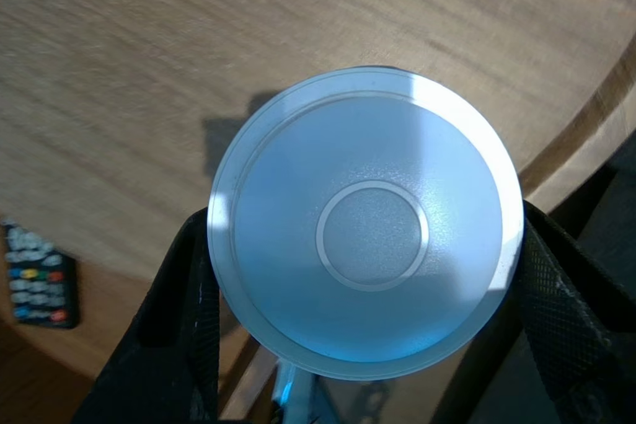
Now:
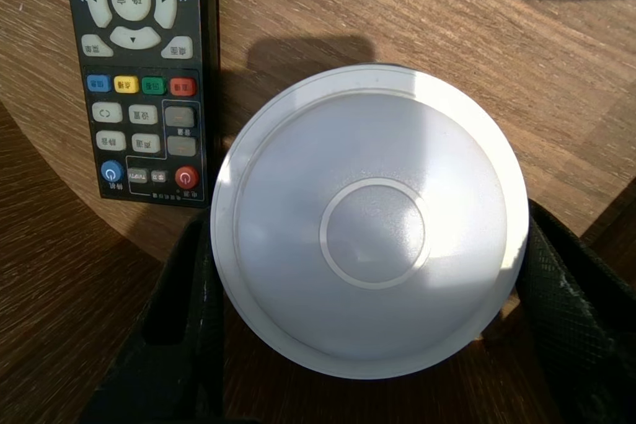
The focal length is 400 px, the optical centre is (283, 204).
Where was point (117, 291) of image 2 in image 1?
[15, 375]
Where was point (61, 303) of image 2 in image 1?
out of view
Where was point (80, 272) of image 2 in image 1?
out of view
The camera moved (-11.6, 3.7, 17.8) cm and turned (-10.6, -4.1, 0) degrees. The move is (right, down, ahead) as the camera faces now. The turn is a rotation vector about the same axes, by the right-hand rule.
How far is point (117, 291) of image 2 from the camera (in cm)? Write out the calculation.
In image 1: (15, 375)
Lens distortion: small
Corrected for the turn = (15, 375) rotated by (10.6, 4.1, 0) degrees = (68, 288)
Parallax in x = 68 - 117 = -49 px
Pixels from centre = 68 - 283 = -215 px
Depth = (focal length * move right - pixels from centre * move ahead) / parallax = (400 * (-11.6) - (-215) * 17.8) / (-49) = (-4640 - (-3827)) / (-49) = -813 / (-49) = 16.6 cm
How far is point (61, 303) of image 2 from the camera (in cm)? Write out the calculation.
In image 1: out of view, so can't triangulate
Depth by eye: about 13.8 cm
